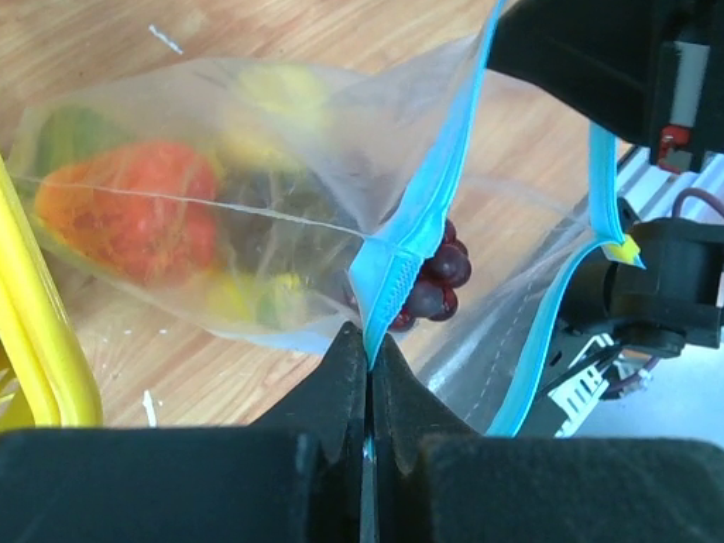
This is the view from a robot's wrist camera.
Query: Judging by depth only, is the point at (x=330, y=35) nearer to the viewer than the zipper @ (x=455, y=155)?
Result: no
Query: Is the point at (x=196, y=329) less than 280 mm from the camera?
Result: no
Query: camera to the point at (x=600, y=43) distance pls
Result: roughly 175 mm
